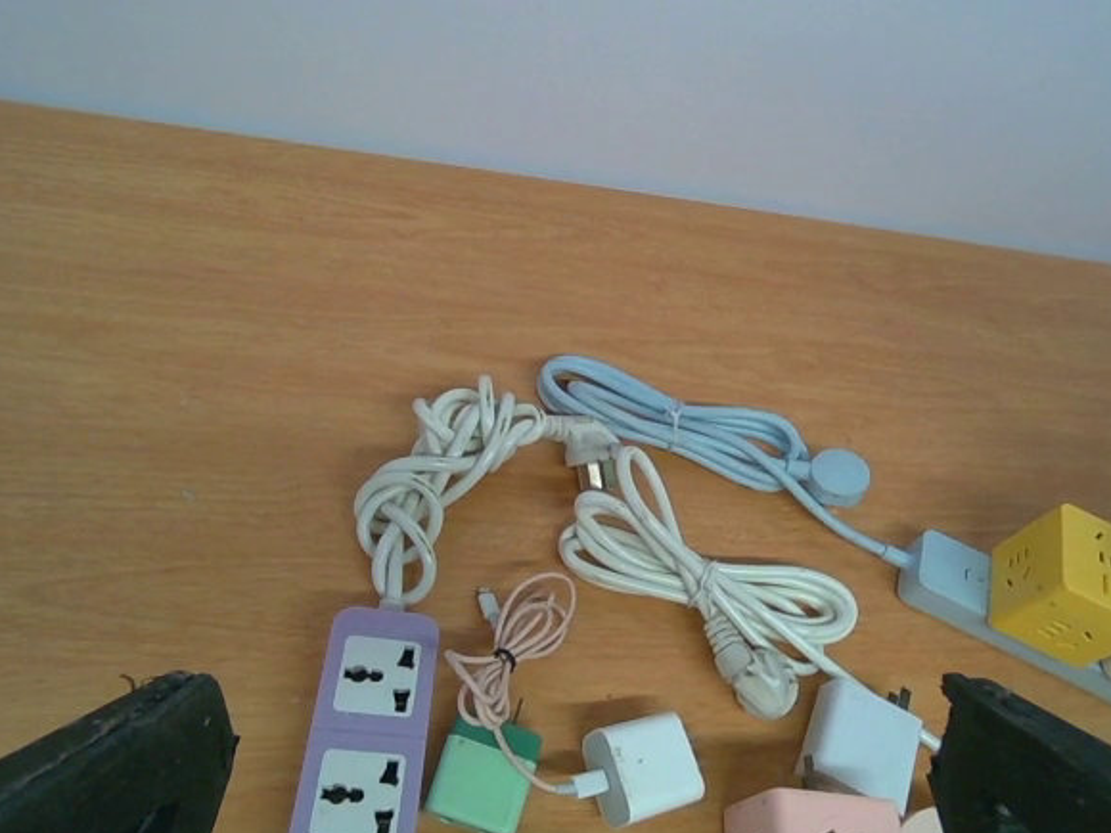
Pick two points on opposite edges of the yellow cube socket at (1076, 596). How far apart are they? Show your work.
Physical size ≈ 8.1 cm
Opposite edges: (1049, 655), (1110, 523)
Size in pixels = √((1110 - 1049)² + (655 - 523)²) = 145 px
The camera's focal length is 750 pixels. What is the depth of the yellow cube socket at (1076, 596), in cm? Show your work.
Depth = focal length · physical size / size in pixels = 750 · 8.1 / 145 = 41.9 cm
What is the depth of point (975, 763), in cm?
8.4
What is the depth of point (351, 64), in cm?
52.0
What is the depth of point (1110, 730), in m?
0.44
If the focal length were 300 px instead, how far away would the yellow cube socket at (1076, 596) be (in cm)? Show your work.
Depth = focal length · physical size / size in pixels = 300 · 8.1 / 145 = 16.8 cm
